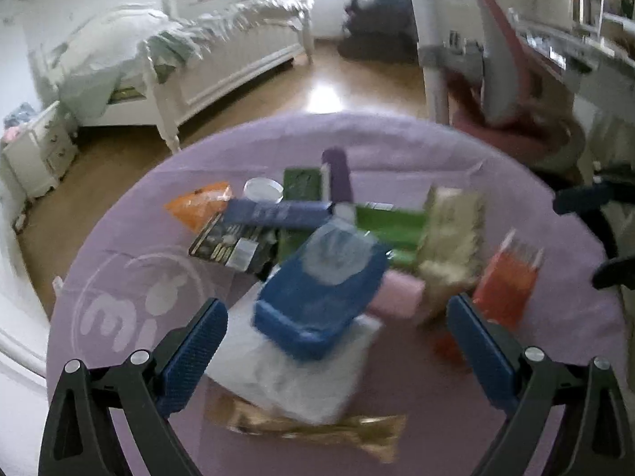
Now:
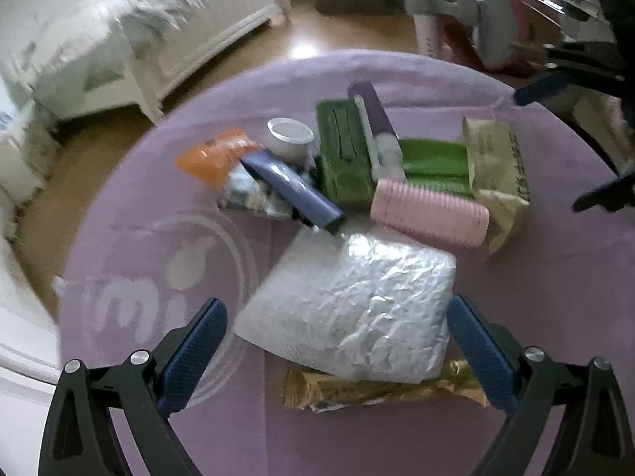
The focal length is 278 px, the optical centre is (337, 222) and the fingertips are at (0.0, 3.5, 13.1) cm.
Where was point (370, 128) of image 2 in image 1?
[328, 197]
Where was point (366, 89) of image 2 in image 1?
[338, 157]
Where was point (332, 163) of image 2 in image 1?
[287, 230]
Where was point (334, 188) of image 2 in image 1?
[285, 252]
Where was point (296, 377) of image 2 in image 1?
[228, 402]
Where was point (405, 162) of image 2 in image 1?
[357, 230]
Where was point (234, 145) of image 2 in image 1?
[212, 198]
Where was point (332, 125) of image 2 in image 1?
[293, 192]
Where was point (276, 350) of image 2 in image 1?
[216, 378]
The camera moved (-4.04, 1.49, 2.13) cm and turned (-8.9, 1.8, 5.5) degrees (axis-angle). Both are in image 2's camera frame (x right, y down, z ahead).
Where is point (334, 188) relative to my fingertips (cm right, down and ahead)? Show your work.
Same point in image 1: (285, 252)
Lens distortion: small
With the camera's turn undone = (285, 252) rotated by (8.9, -1.8, -5.5) degrees = (277, 214)
Parallax in x = 277 - 334 = -57 px
Pixels from centre = 277 - 337 = -60 px
Depth = (focal length * move right - pixels from centre * move ahead) / parallax = (278 * (-4.04) - (-60) * 2.13) / (-57) = (-1123.12 - (-127.8)) / (-57) = -995.32 / (-57) = 17.5 cm
Right of the camera = (x - centre x) * depth / focal length = (334 - 337) * 17.5 / 278 = -0.2 cm
Down from the camera = (y - centre y) * depth / focal length = (188 - 222) * 17.5 / 278 = -2.1 cm
From the fingertips = (right, down, depth) - fingertips = (-0.2, -2.1, 17.5) - (0.0, 3.5, 13.1) = (-0.2, -5.6, 4.4) cm
Between the fingers? no
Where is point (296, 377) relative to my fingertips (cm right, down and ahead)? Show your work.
Same point in image 1: (228, 402)
Lens distortion: too large to triangulate
Estimated depth: about 12.5 cm
Right of the camera: about -2.1 cm
Down from the camera: about 8.0 cm
From the fingertips = (right, down, depth) - fingertips = (-2.1, 8.0, 12.5) - (0.0, 3.5, 13.1) = (-2.1, 4.5, -0.6) cm
Between the fingers? no
